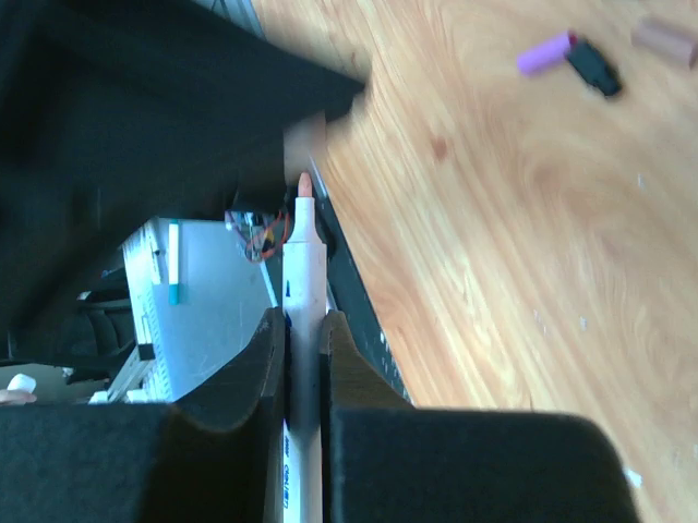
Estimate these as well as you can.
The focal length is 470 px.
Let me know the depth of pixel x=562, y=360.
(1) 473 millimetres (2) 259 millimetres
(2) 259 millimetres
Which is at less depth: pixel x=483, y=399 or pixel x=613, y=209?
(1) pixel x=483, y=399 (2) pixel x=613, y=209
(2) pixel x=613, y=209
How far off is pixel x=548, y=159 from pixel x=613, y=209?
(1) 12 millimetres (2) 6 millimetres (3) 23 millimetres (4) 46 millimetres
(4) 46 millimetres
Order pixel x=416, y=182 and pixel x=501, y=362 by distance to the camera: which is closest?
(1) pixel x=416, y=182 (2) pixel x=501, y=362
(2) pixel x=501, y=362
